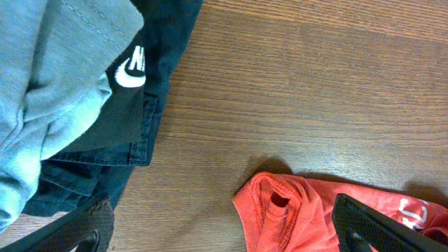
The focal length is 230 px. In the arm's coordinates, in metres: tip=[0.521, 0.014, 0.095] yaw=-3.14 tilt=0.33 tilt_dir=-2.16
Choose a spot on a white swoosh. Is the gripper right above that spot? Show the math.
White swoosh: at (128, 81)
Where the gripper would land: (200, 144)
Error right in the image ~ -0.045 m
Error up in the image ~ 0.051 m
Image right, in the arm's axes = (cos(yaw), sin(yaw)) = (cos(-3.14), sin(-3.14)) = (-1.000, -0.002)
Image up, in the arm's axes = (-sin(yaw), cos(yaw)) = (0.002, -1.000)
Move = error right * image right + error up * image up = -0.045 * (-1.000, -0.002) + 0.051 * (0.002, -1.000) = (0.045, -0.051) m
Target = tip + move = (0.521, 0.014) + (0.045, -0.051) = (0.566, -0.037) m
Distance to move = sqrt(0.045**2 + (-0.051)**2) = 0.068 m
Lined up (within 0.02 m)? 0.068 >= 0.02, so no
